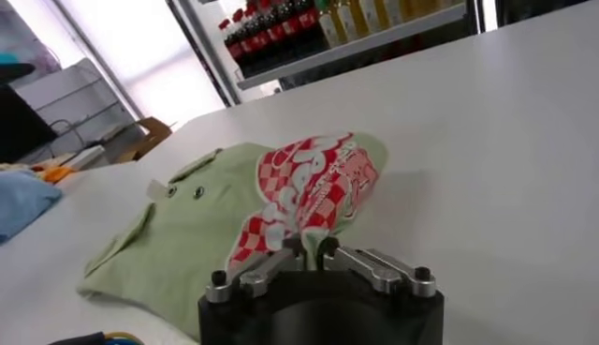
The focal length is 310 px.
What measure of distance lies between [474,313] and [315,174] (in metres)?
0.135

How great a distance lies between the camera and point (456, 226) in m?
0.210

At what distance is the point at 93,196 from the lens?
0.656m

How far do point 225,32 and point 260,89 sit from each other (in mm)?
922

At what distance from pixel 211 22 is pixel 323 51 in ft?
4.054

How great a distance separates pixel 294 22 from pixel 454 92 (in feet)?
2.937

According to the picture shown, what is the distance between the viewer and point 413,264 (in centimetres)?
20.2

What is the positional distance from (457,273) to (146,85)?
3.020 m

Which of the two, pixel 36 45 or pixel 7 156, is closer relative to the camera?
pixel 7 156

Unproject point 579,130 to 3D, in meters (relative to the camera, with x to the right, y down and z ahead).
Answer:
(0.205, -0.034, 0.228)

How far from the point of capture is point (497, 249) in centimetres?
18.5

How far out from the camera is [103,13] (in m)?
2.393

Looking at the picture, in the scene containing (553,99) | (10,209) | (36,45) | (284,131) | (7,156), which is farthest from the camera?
(36,45)

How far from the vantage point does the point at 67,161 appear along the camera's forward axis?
3.984 feet

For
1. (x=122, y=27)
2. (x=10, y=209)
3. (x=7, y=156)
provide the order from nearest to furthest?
(x=10, y=209) → (x=7, y=156) → (x=122, y=27)

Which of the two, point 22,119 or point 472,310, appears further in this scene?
point 22,119

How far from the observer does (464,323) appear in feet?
0.529

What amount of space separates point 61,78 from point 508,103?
3524 mm

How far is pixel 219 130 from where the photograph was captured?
2.036 feet

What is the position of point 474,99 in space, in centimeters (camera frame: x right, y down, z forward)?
(17.7, -7.9, 31.9)

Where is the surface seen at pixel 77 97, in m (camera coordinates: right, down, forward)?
(-2.087, -0.723, 2.845)

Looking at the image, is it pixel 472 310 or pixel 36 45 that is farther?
pixel 36 45

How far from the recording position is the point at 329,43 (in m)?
1.088
